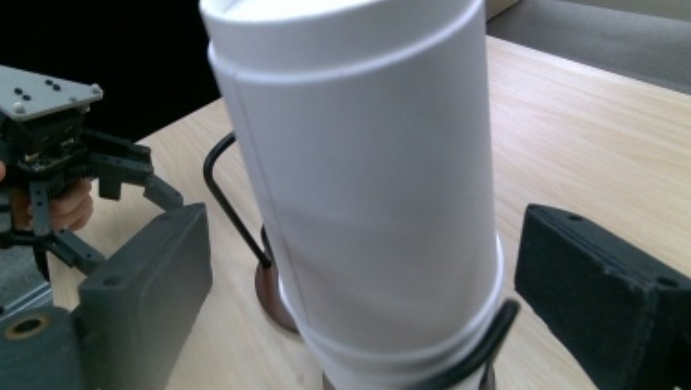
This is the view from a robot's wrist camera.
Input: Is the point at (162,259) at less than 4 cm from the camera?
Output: no
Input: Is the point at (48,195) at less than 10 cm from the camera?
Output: no
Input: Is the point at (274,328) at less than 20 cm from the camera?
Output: no
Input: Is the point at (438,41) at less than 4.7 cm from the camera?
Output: no
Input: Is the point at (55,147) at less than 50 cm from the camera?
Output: yes
